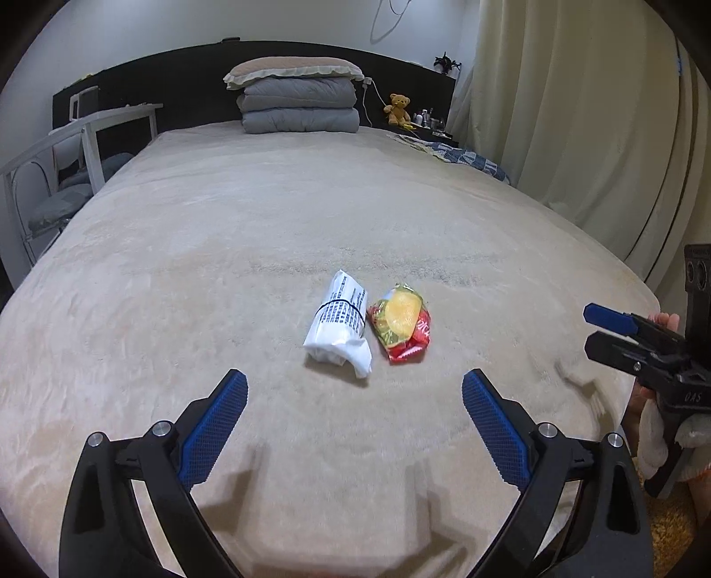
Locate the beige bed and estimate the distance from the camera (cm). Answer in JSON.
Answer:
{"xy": [222, 276], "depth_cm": 24.2}

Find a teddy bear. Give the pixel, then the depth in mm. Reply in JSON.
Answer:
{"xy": [399, 108], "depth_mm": 1636}

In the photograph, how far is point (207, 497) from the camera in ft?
0.355

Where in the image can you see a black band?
(340, 300)

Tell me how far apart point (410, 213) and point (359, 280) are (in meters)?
0.206

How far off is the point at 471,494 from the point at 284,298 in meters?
0.219

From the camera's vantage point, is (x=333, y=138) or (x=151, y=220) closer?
(x=151, y=220)

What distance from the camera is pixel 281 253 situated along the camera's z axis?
11.26 inches

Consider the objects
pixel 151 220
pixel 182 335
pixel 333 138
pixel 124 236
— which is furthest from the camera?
pixel 333 138

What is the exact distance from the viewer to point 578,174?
0.893 meters

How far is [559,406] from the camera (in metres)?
0.194

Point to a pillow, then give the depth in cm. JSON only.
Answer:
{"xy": [300, 100], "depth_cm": 105.4}

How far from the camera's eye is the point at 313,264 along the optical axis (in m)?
0.280

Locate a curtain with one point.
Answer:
(578, 111)

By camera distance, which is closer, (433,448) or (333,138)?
(433,448)

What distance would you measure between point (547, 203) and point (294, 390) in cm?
153.6

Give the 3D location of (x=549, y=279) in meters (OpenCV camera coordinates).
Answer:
(0.302, -0.027, 0.356)

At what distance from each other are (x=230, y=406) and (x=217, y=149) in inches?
35.47

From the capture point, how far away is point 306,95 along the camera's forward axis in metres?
1.045

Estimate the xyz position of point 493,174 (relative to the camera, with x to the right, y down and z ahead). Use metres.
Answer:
(0.788, -0.712, 1.343)

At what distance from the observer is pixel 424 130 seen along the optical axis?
167.5 cm

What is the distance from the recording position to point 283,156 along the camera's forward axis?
63.8 cm
